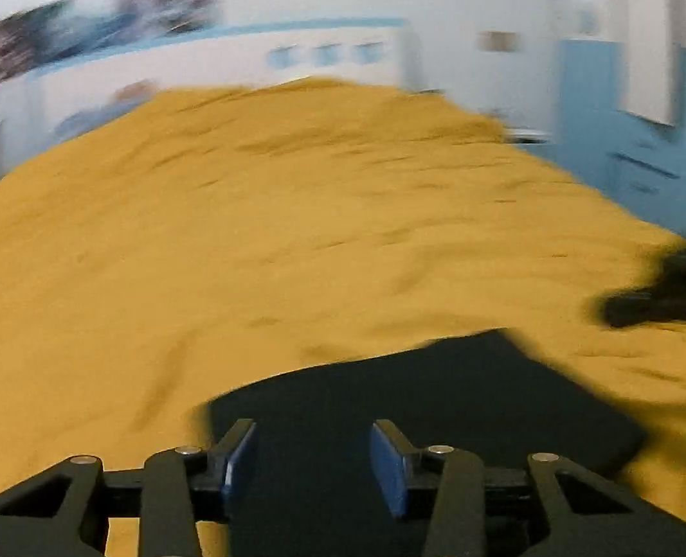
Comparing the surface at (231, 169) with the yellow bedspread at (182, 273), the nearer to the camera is the yellow bedspread at (182, 273).
